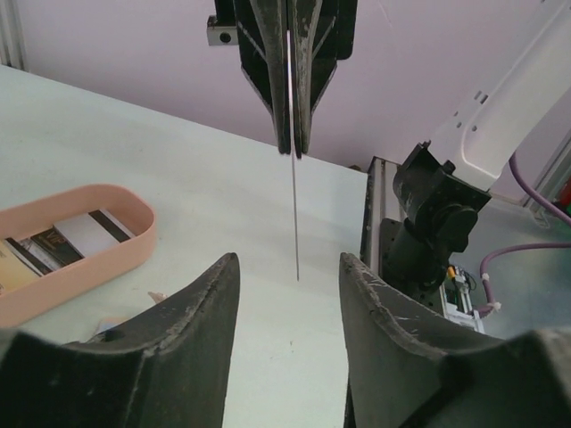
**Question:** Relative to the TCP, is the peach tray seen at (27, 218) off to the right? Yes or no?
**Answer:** no

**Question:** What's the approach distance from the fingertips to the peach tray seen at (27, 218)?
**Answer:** Something like 0.144 meters.

